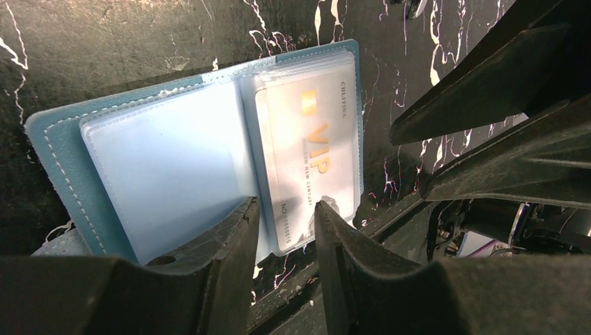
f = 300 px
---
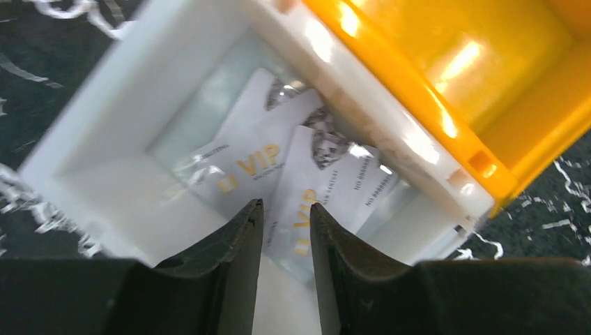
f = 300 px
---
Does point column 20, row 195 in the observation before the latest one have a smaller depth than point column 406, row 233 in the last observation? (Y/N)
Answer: Y.
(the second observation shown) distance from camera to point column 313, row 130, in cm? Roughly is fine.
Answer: 18
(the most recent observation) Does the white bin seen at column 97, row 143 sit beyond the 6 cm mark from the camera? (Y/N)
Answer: Y.
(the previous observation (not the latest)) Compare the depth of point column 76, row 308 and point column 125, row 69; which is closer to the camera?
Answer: point column 76, row 308
